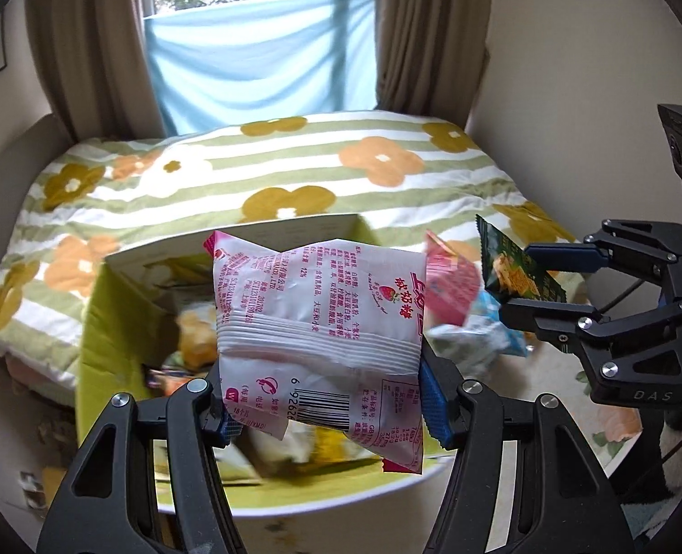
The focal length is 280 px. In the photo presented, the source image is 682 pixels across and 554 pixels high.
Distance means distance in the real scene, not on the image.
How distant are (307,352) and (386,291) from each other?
0.036 metres

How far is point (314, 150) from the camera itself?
90.0 centimetres

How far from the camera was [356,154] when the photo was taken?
2.976 ft

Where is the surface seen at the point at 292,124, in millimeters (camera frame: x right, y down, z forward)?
(-199, -621, 1011)

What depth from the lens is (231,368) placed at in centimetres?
7.8

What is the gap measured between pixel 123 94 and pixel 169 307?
1093mm

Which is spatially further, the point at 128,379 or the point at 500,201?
the point at 500,201

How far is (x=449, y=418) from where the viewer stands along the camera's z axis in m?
0.069

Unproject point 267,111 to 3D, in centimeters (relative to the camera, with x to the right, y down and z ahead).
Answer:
(-34.4, -77.0, 111.0)

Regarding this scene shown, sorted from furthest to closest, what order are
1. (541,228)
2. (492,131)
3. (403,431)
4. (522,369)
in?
(492,131) > (541,228) > (522,369) > (403,431)

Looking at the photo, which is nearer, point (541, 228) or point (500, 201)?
point (541, 228)

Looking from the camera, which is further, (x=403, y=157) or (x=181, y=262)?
(x=403, y=157)

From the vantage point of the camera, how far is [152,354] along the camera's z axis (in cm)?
29.7

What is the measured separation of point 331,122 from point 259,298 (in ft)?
3.748

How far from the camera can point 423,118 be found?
1.144 meters

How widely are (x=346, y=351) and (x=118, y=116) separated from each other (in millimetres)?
1396

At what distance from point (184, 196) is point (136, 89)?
64.1 centimetres

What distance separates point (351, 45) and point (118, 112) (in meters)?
1.095

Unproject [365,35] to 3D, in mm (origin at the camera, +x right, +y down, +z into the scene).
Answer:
(117, -1096, 916)

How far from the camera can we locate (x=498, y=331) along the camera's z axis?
283mm

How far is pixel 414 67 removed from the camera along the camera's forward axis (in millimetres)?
1040

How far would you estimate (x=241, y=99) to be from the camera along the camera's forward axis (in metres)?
1.027

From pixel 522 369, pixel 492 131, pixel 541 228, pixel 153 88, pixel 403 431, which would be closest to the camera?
pixel 403 431
